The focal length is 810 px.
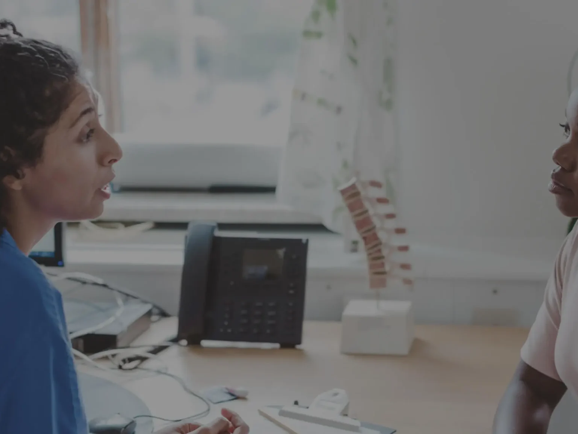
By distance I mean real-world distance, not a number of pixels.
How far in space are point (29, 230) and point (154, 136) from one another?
130 centimetres

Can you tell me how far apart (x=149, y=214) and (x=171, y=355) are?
0.59 m

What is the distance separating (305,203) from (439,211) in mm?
348

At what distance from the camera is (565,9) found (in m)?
1.87

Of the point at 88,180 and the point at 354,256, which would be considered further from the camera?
the point at 354,256

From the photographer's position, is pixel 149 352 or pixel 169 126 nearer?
pixel 149 352

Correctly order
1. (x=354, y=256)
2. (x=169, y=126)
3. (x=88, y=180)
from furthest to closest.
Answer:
(x=169, y=126)
(x=354, y=256)
(x=88, y=180)

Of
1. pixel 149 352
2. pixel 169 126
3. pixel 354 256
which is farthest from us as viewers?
pixel 169 126

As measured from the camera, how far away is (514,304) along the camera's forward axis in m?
1.80

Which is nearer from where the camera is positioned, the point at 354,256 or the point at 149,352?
the point at 149,352

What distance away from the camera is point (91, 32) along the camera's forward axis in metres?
2.24

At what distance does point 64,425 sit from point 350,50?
1.17m

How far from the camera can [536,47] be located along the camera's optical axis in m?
1.89

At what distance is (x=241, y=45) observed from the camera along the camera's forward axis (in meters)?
2.24

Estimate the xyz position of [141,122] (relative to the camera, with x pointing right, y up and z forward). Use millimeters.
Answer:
(-419, 267, 2318)

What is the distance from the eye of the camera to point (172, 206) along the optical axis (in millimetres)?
2120

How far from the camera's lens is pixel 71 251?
2.04 meters

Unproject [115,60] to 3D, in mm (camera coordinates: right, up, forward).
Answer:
(-484, 437, 2284)

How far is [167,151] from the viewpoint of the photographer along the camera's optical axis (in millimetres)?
2219

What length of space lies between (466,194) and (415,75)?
32cm

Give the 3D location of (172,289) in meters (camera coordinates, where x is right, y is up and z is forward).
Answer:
(-0.27, -0.17, 1.92)

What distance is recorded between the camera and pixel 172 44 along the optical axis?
2.28m

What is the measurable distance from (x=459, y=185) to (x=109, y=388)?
3.28ft
